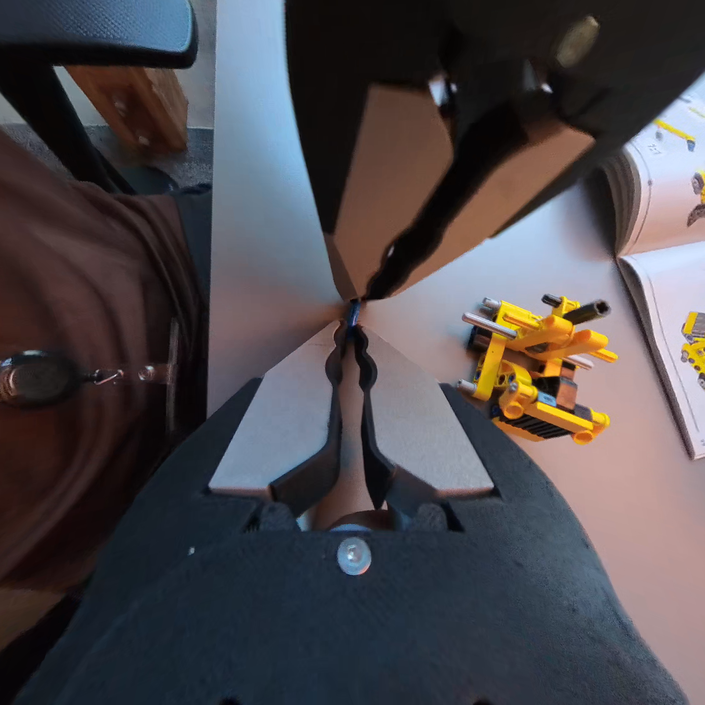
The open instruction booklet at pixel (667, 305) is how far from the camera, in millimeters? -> 171 mm
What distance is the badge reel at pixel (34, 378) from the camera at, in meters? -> 0.156 m
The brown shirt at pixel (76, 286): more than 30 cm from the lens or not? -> no
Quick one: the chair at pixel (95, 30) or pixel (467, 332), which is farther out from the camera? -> the chair at pixel (95, 30)
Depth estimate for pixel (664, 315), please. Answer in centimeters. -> 17.1 cm
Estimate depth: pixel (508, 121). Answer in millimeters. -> 74 mm
